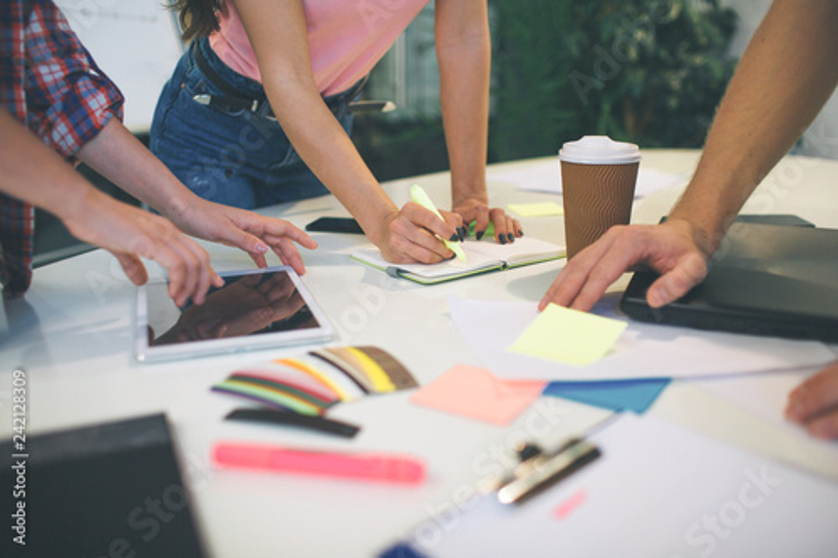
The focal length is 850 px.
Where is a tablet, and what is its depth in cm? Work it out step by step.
Pixel: (228, 317)
Endpoints: (134, 327), (317, 307)
Size in the image = √((317 - 134)² + (327 - 307)²) = 184 px
Actual size ≈ 16.2 cm
Distance = focal length × actual size / size in the image = 850 × 16.2 / 184 = 74.8 cm
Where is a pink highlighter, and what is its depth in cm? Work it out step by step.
Pixel: (320, 463)
Endpoints: (213, 453), (424, 473)
Size in the image = √((424 - 213)² + (473 - 453)²) = 212 px
Actual size ≈ 13.8 cm
Distance = focal length × actual size / size in the image = 850 × 13.8 / 212 = 55.3 cm
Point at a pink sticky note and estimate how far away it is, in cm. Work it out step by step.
Pixel: (478, 394)
Endpoints: (418, 391), (540, 394)
Size in the image = √((540 - 418)² + (394 - 391)²) = 122 px
Actual size ≈ 9.1 cm
Distance = focal length × actual size / size in the image = 850 × 9.1 / 122 = 63.4 cm
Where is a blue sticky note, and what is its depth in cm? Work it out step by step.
Pixel: (612, 392)
Endpoints: (543, 392), (659, 392)
Size in the image = 659 - 543 = 116 px
Actual size ≈ 8.6 cm
Distance = focal length × actual size / size in the image = 850 × 8.6 / 116 = 63.0 cm
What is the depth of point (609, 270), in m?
0.758
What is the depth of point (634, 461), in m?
0.550
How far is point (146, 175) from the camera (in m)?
0.907
